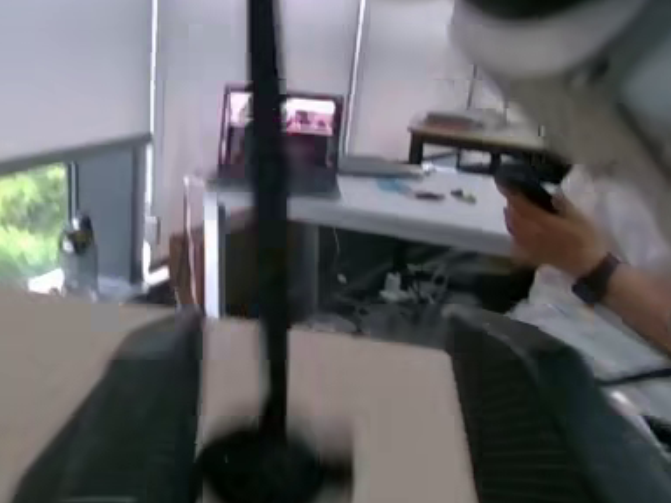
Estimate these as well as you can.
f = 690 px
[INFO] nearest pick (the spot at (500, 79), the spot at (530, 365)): The spot at (530, 365)
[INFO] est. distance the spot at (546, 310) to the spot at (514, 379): 975 mm
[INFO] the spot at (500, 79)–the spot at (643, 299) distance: 868 mm
